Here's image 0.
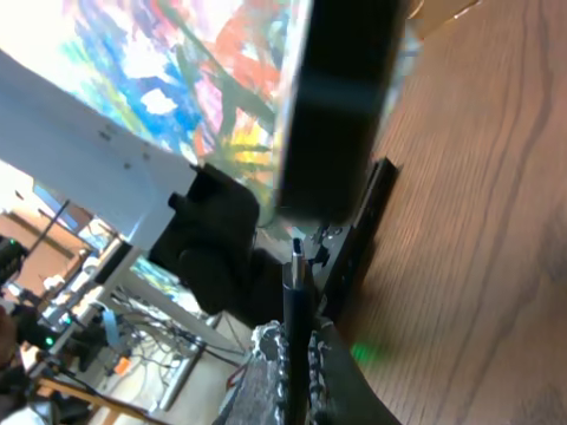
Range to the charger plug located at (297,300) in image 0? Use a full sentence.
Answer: The image puts the charger plug located at (297,300) in image 0 at a depth of 89 mm.
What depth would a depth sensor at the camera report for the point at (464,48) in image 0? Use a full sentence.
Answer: The camera sees the point at (464,48) in image 0 at a depth of 511 mm.
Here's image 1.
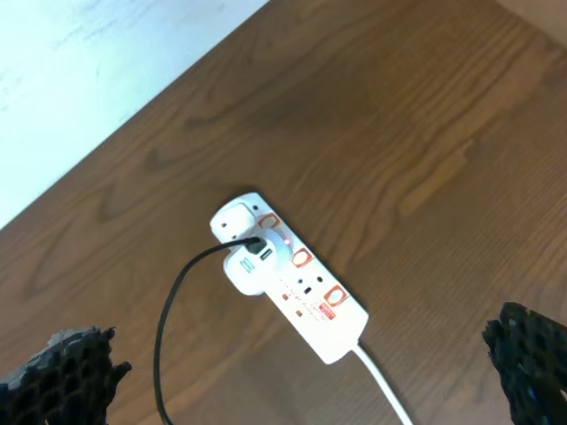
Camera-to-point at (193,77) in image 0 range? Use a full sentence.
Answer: The camera is separated from the point at (193,77) in image 0 by 1057 mm.
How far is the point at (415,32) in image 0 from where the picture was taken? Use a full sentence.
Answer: The distance from the camera to the point at (415,32) in image 0 is 673 mm.
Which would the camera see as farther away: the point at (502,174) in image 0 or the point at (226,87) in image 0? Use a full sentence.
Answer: Of the two, the point at (502,174) in image 0 and the point at (226,87) in image 0, the farther is the point at (226,87) in image 0.
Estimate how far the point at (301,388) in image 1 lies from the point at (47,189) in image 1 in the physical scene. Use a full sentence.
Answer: The actual distance between the point at (47,189) in image 1 and the point at (301,388) in image 1 is close to 430 mm.
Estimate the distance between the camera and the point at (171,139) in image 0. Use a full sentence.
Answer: The estimated depth of the point at (171,139) in image 0 from the camera is 1356 mm.
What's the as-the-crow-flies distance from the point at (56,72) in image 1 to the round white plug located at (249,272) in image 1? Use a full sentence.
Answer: A string stretched from the point at (56,72) in image 1 to the round white plug located at (249,272) in image 1 would measure 310 mm.
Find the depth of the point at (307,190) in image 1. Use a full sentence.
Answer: The point at (307,190) in image 1 appears at a camera distance of 465 mm.
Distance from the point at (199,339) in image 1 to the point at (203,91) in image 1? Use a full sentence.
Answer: Between the point at (203,91) in image 1 and the point at (199,339) in image 1, the distance is 326 mm.
